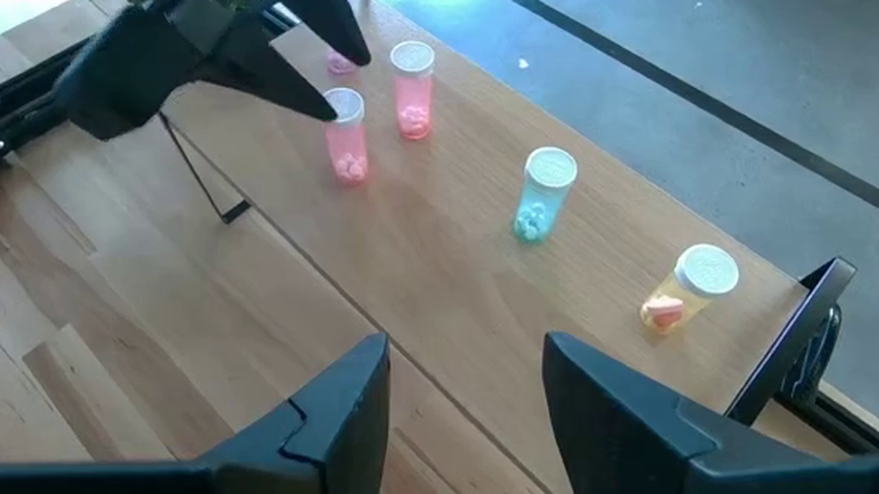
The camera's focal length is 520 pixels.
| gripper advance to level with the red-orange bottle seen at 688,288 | 13.2 cm |
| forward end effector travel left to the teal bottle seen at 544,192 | 17.7 cm |
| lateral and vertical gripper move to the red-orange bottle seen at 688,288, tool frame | 11.4 cm to the right / 4.1 cm down |
